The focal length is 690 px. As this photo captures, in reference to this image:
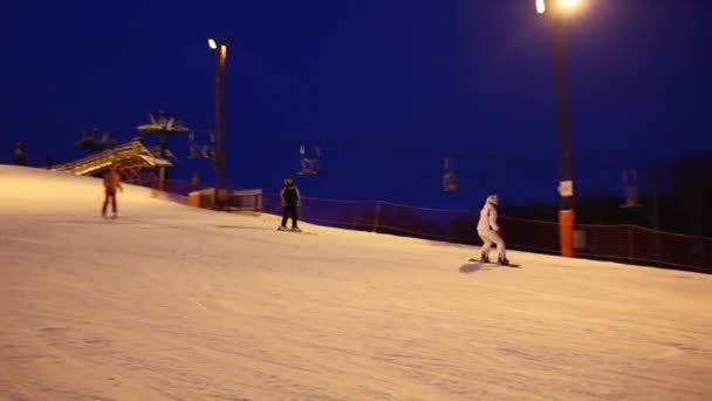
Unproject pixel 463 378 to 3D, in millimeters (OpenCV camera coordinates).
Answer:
(956, 1583, 6160)

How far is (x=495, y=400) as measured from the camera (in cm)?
560

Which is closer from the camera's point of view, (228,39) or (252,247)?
(252,247)

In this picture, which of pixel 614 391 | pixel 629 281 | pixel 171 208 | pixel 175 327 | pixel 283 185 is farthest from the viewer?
pixel 171 208

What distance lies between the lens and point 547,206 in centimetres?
6656

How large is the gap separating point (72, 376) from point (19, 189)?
102 feet

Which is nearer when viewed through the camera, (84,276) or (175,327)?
(175,327)

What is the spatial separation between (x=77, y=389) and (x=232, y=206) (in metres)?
26.7

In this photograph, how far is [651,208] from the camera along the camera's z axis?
52906 millimetres

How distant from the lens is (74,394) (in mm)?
5078

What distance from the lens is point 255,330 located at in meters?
7.55

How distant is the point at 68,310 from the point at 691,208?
52.6m

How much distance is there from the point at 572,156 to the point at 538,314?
522 inches

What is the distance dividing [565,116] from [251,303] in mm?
15270

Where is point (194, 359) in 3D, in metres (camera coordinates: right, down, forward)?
(-1.45, 1.43, 6.22)

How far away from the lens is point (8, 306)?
7.80 m

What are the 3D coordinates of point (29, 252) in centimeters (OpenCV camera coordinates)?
(-606, 97, 1284)

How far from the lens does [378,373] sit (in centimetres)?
619

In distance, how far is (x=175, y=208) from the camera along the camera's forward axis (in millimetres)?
29016

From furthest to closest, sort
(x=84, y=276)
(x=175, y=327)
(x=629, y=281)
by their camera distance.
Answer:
(x=629, y=281) > (x=84, y=276) > (x=175, y=327)

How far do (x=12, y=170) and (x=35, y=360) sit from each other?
3990 centimetres

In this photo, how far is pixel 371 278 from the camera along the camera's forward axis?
40.2 feet

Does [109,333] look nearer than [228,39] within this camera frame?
Yes
